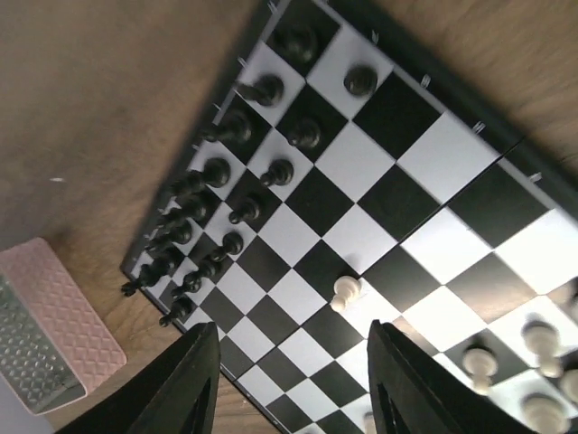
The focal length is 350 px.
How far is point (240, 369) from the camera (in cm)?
28.8
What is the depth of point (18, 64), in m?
0.30
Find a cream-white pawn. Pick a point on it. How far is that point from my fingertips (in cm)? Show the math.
Where the fingertips would meet: pixel (293, 344), depth ≈ 9.5 cm
Cream-white pawn: pixel (348, 287), depth ≈ 21.1 cm
Ahead = object depth - fingertip depth = 21.1 - 9.5 = 11.6 cm
Right of the fingertips ≈ 3.5 cm
Down from the fingertips ≈ 0.7 cm
Total distance = sqrt(ahead^2 + right^2 + down^2) = sqrt(11.6^2 + 3.5^2 + 0.7^2) = 12.1 cm
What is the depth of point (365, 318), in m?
0.22
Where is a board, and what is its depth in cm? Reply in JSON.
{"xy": [422, 198], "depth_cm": 18.0}
